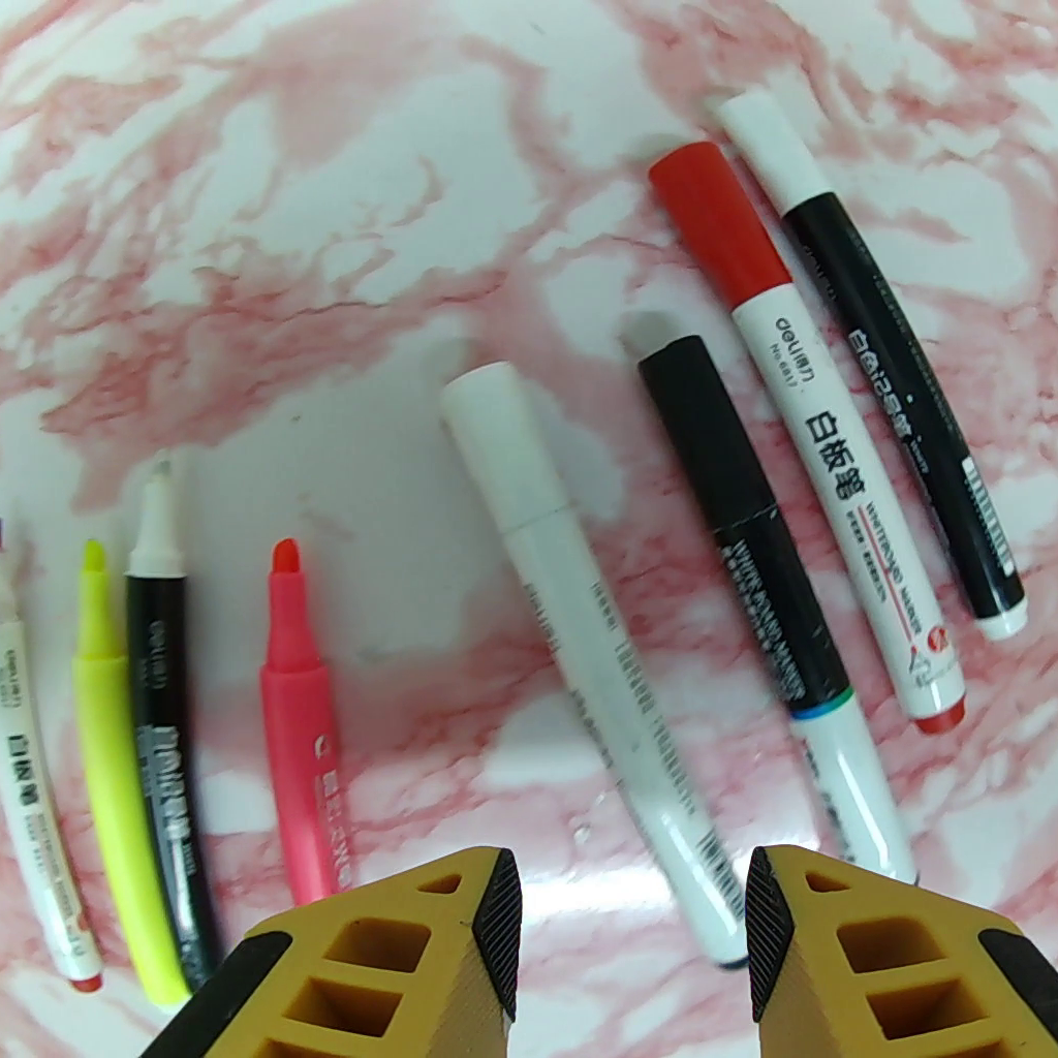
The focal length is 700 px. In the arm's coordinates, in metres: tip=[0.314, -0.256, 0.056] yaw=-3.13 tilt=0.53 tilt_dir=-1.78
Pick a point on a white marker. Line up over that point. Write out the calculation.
White marker: at (496, 431)
Spot straight below the gripper: (562, 756)
Gap right in the picture ≈ -0.013 m
Gap up in the picture ≈ 0.066 m
Picture right, in the arm's axes = (cos(yaw), sin(yaw)) = (cos(-3.13), sin(-3.13)) = (-1.000, -0.012)
Picture up, in the arm's axes = (-sin(yaw), cos(yaw)) = (0.012, -1.000)
Move = gap right × picture right + gap up × picture up = -0.013 × (-1.000, -0.012) + 0.066 × (0.012, -1.000) = (0.014, -0.066) m
New position = tip + move = (0.314, -0.256) + (0.014, -0.066) = (0.328, -0.322) m
Length of the move = √(0.014² + (-0.066)²) = 0.067 m
Lined up to begin with (within 0.02 m)? 0.067 ≥ 0.02, so no
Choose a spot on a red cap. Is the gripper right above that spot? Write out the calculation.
Red cap: at (693, 182)
Spot straight below the gripper: (562, 756)
Gap right in the picture ≈ 0.025 m
Gap up in the picture ≈ 0.123 m
Picture right, in the arm's axes = (cos(yaw), sin(yaw)) = (cos(-3.13), sin(-3.13)) = (-1.000, -0.012)
Picture up, in the arm's axes = (-sin(yaw), cos(yaw)) = (0.012, -1.000)
Move = gap right × picture right + gap up × picture up = 0.025 × (-1.000, -0.012) + 0.123 × (0.012, -1.000) = (-0.024, -0.123) m
New position = tip + move = (0.314, -0.256) + (-0.024, -0.123) = (0.290, -0.379) m
Length of the move = √((-0.024)² + (-0.123)²) = 0.125 m
Lined up (within 0.02 m)? 0.125 ≥ 0.02, so no
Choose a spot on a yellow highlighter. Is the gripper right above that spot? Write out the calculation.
Yellow highlighter: at (100, 655)
Spot straight below the gripper: (562, 756)
Gap right in the picture ≈ -0.105 m
Gap up in the picture ≈ 0.019 m
Picture right, in the arm's axes = (cos(yaw), sin(yaw)) = (cos(-3.13), sin(-3.13)) = (-1.000, -0.012)
Picture up, in the arm's axes = (-sin(yaw), cos(yaw)) = (0.012, -1.000)
Move = gap right × picture right + gap up × picture up = -0.105 × (-1.000, -0.012) + 0.019 × (0.012, -1.000) = (0.105, -0.018) m
New position = tip + move = (0.314, -0.256) + (0.105, -0.018) = (0.419, -0.274) m
Length of the move = √(0.105² + (-0.018)²) = 0.107 m
Lined up (within 0.02 m)? 0.107 ≥ 0.02, so no
